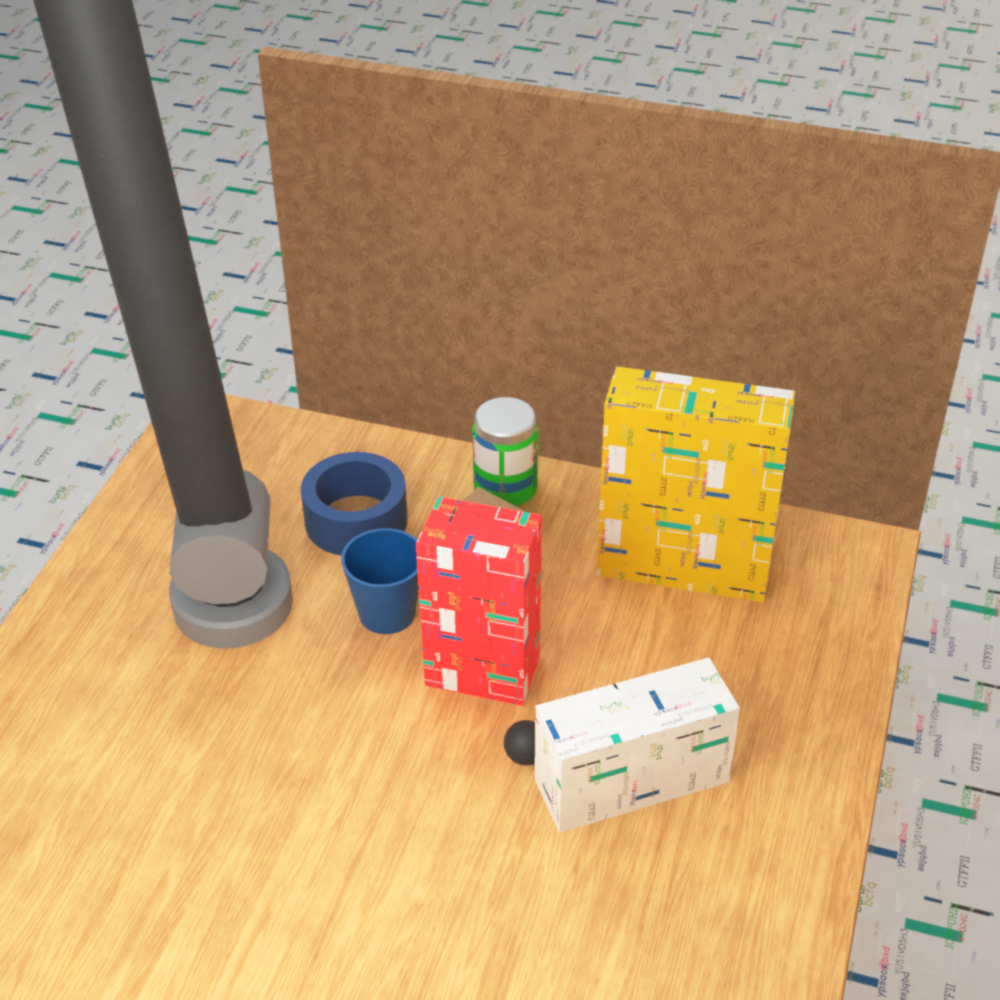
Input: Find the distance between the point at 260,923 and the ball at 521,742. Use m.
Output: 0.27 m
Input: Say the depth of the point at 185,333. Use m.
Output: 1.29 m
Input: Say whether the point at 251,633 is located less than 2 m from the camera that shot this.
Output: yes
